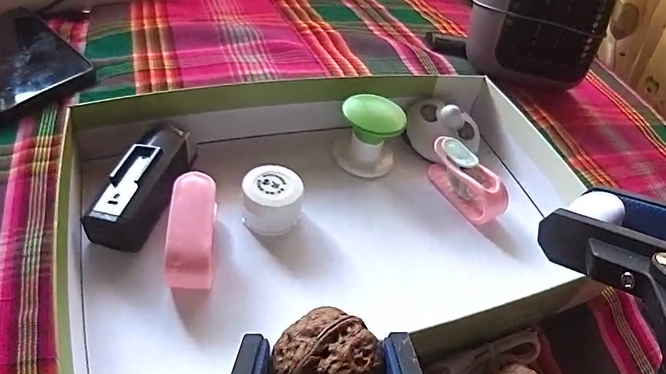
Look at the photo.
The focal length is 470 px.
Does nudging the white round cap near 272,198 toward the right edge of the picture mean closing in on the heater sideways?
yes
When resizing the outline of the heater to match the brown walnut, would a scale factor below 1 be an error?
no
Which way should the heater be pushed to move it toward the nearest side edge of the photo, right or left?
right
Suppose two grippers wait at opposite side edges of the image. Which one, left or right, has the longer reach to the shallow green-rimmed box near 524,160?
left
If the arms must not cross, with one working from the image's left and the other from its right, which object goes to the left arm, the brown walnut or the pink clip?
the brown walnut
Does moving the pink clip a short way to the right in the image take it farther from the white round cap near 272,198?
yes
